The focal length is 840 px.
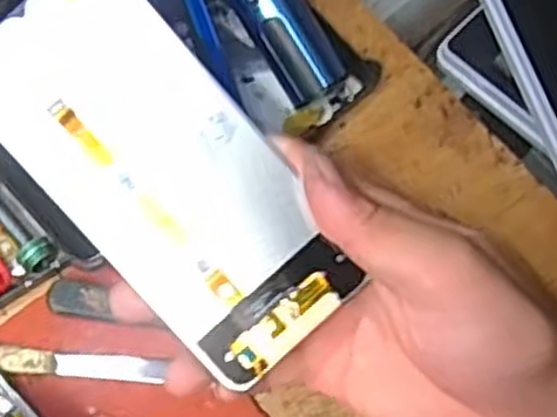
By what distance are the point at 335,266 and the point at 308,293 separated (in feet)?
0.046

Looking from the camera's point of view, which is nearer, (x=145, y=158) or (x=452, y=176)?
(x=145, y=158)

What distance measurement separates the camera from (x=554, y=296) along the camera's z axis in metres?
0.398

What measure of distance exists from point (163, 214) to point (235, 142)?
3.8 centimetres

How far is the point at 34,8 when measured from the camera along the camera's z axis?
30.1 cm

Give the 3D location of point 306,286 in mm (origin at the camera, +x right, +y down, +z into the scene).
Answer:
(10, 29, 307)

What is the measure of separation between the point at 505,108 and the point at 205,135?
0.191 meters

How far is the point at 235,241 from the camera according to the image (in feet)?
1.015

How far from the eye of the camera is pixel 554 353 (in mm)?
288

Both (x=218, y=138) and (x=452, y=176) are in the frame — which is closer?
(x=218, y=138)

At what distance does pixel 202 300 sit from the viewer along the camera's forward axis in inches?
12.07

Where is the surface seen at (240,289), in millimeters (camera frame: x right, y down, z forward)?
(-14, 30, 308)

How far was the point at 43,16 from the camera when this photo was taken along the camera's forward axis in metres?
0.301

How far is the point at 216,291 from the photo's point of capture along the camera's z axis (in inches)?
12.10

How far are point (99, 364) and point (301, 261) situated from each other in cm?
11.8

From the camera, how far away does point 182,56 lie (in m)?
0.309

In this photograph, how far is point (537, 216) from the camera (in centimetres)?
40.7

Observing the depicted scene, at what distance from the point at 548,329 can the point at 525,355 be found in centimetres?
1.1

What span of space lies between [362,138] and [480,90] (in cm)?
7.4

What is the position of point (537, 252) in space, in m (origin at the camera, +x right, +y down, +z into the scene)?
(0.121, 0.021, 0.403)

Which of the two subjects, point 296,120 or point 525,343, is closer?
point 525,343
